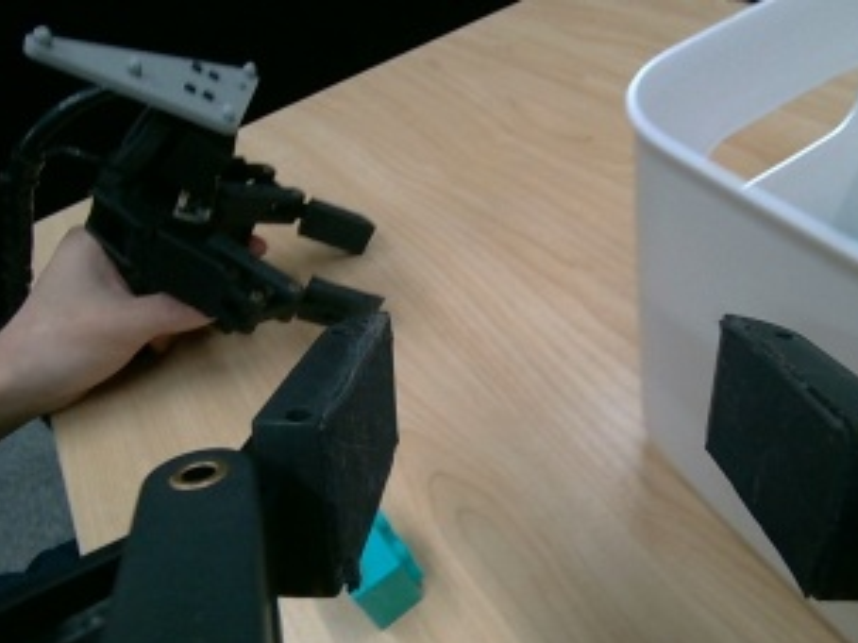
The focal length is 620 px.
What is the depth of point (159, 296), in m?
0.296
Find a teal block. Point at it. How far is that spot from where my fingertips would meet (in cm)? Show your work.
Where the fingertips would meet: at (551, 375), depth ≈ 11.2 cm
Teal block: at (389, 576), depth ≈ 20.4 cm
Ahead = object depth - fingertip depth = 20.4 - 11.2 = 9.2 cm
Right of the fingertips ≈ -4.6 cm
Down from the fingertips ≈ 7.2 cm
Total distance = √(ahead² + right² + down²) = √(9.2² + (-4.6)² + 7.2²) = 12.6 cm
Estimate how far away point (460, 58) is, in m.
0.549
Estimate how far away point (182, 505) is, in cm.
6.2
